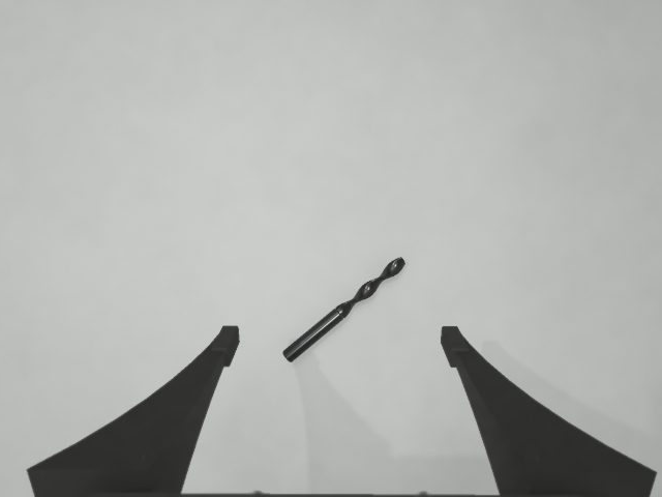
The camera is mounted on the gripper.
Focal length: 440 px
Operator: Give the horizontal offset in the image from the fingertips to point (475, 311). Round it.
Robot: 7 centimeters right.
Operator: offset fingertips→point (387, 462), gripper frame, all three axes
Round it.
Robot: 2 centimeters right; 8 centimeters down; 2 centimeters forward.
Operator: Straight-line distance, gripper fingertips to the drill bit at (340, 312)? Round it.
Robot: 4 centimeters.
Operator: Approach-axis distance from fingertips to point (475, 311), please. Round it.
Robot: 5 centimeters.
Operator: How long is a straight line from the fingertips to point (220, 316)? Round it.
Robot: 7 centimeters.
